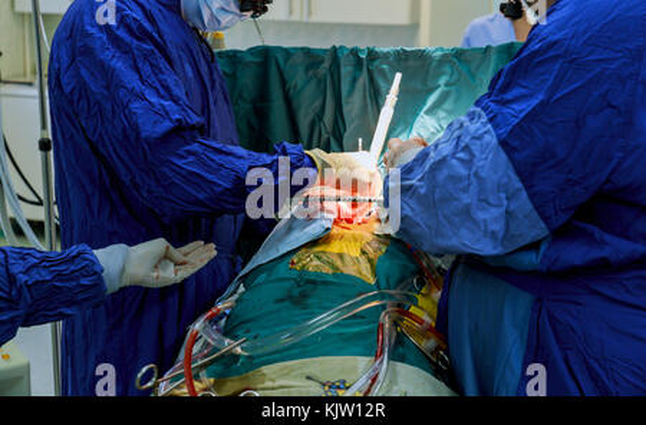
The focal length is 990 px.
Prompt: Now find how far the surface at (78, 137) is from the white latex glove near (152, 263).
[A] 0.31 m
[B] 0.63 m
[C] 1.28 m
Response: A

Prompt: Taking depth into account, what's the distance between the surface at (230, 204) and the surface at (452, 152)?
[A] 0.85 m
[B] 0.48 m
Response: B

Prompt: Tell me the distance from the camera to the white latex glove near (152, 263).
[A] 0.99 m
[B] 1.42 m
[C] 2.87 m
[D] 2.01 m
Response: D

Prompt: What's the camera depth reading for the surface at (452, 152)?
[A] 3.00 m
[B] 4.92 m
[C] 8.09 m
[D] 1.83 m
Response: D

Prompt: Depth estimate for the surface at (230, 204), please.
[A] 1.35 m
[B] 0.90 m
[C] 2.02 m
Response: C

